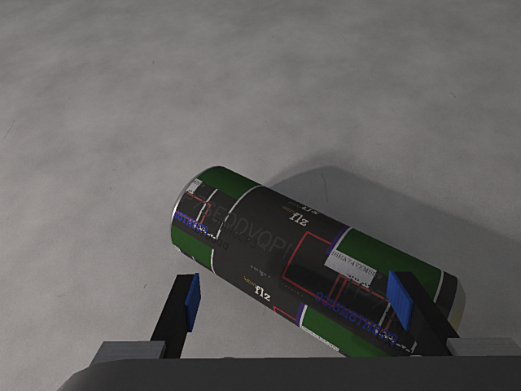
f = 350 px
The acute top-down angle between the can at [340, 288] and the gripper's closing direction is 34 degrees.
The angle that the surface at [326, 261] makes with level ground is 10 degrees.
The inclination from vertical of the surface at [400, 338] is 51 degrees.
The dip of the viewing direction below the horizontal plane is 53 degrees.
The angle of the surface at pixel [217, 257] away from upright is 28 degrees.
